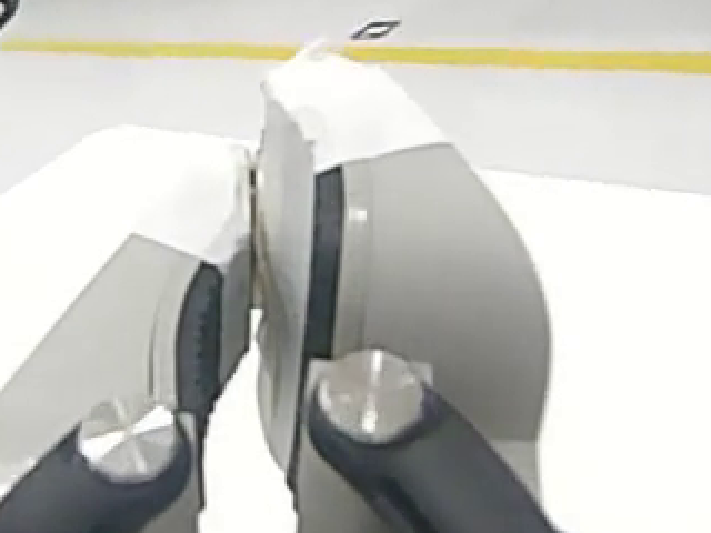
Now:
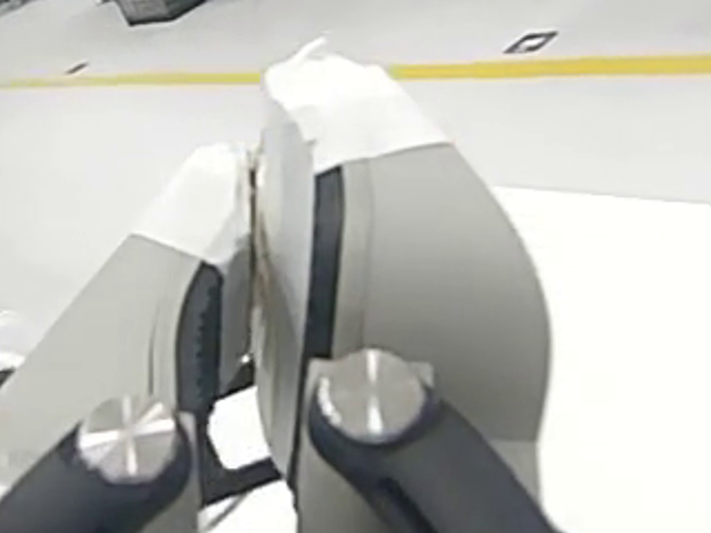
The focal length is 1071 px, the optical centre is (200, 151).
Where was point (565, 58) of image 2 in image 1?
[412, 47]
